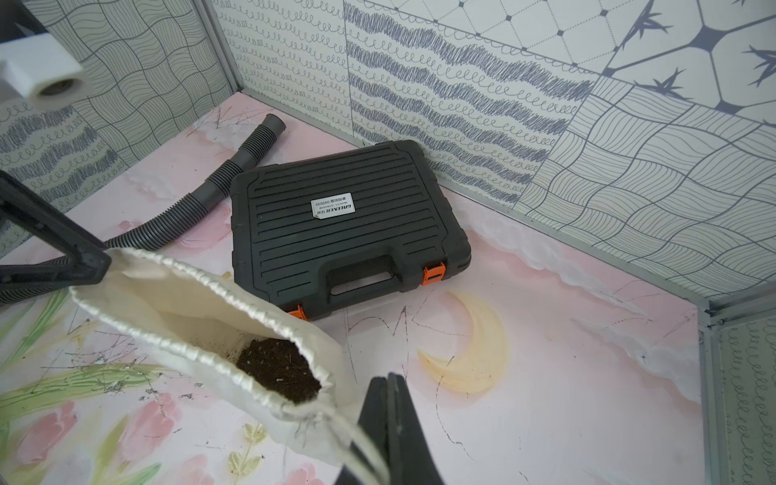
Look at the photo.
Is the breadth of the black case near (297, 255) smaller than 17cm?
no
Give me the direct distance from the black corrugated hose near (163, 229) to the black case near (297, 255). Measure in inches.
10.5
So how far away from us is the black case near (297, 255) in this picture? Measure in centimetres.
41.7
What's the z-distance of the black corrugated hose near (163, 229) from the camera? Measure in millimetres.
478
